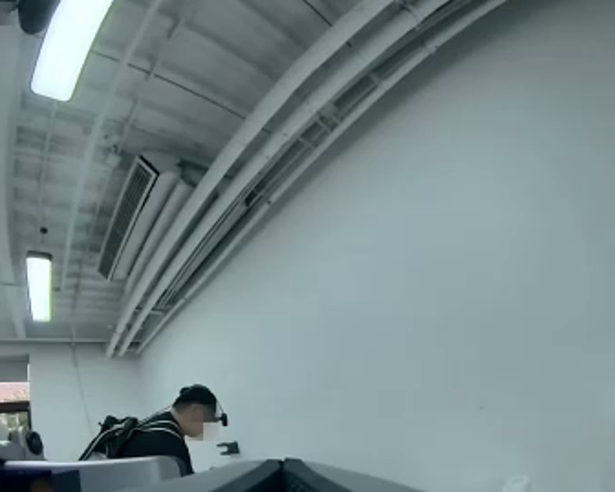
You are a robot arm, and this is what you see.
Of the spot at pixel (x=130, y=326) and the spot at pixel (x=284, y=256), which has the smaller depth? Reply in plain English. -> Of the two, the spot at pixel (x=130, y=326) and the spot at pixel (x=284, y=256), the one nearest the camera is the spot at pixel (x=284, y=256).
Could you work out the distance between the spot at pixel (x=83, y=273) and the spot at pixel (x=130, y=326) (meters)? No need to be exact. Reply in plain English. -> distance from the spot at pixel (x=83, y=273) to the spot at pixel (x=130, y=326) is roughly 0.9 m
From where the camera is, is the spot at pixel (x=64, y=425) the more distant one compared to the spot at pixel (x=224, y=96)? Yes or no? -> yes
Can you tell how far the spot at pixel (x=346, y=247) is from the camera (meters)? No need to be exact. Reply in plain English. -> The depth of the spot at pixel (x=346, y=247) is 1.4 m.
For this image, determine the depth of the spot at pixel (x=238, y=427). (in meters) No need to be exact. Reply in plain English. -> The distance between the lens and the spot at pixel (x=238, y=427) is 1.7 m.
